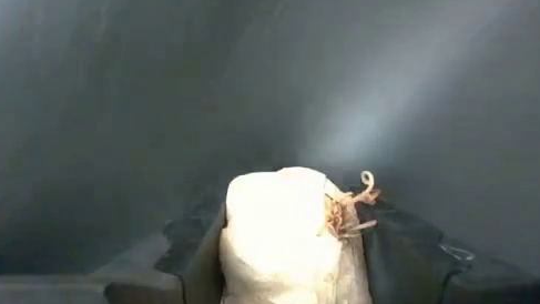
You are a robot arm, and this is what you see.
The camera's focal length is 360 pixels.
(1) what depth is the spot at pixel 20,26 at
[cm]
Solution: 17.3
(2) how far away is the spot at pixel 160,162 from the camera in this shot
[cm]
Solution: 17.3
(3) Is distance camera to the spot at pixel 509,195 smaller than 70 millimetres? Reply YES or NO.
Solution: NO
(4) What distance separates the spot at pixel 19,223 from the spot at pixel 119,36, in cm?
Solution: 10.9
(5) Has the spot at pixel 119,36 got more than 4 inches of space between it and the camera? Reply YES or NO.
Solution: YES
